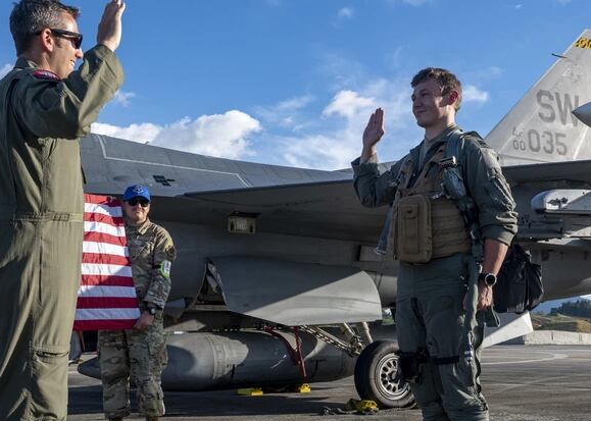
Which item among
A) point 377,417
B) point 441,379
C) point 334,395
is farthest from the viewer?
point 334,395

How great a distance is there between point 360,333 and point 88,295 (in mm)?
3607

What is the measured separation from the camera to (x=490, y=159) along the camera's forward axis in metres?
3.35

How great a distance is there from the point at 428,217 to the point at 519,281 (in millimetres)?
681

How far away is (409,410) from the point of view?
752 cm

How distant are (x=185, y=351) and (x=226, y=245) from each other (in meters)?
1.40

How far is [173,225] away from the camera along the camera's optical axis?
7.83 m

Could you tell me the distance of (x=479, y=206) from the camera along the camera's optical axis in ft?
10.9

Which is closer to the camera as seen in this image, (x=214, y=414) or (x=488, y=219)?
(x=488, y=219)

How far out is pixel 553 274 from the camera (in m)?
10.2

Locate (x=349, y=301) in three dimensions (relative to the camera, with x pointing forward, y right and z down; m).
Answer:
(7.93, 0.61, 1.04)

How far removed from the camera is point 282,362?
25.7 ft

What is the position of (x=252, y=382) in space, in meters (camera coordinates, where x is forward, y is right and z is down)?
(7.63, -0.48, 1.93)

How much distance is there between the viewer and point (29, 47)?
98.7 inches

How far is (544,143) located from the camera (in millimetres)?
11400

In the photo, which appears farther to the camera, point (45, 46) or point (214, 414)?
point (214, 414)

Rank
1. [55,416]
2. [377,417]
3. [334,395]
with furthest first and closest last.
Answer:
[334,395] → [377,417] → [55,416]

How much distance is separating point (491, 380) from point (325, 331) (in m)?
4.55

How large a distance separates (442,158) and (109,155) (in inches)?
209

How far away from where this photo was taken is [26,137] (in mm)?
2301

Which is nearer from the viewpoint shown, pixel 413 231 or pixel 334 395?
pixel 413 231

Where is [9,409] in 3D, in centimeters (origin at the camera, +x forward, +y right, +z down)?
(216, -93, 65)

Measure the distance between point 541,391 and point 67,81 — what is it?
8780 millimetres
